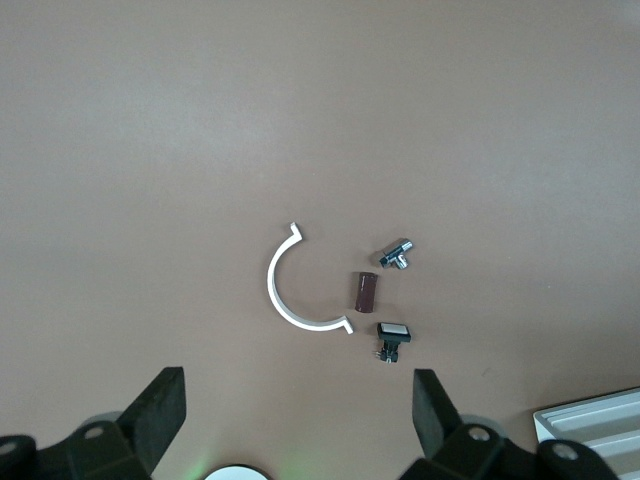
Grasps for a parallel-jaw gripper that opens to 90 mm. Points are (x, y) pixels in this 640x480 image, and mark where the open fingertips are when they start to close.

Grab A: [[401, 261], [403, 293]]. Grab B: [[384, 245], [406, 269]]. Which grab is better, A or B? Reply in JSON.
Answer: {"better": "B", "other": "finger_hits_object"}

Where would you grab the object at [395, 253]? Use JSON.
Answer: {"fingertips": [[388, 241], [406, 271]]}

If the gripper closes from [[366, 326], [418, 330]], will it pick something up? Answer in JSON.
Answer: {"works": true}

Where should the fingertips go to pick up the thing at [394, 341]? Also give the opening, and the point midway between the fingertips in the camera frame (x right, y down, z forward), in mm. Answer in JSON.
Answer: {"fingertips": [[375, 341], [403, 343]], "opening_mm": 47, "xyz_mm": [110, 162, 642]}

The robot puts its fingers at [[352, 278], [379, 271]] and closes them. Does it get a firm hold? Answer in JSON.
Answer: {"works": true}

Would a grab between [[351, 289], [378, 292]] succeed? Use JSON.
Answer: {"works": true}

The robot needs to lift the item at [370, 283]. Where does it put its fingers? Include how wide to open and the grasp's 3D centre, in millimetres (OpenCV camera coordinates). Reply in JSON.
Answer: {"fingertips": [[350, 288], [379, 292]], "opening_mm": 47, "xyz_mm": [68, 75, 631]}

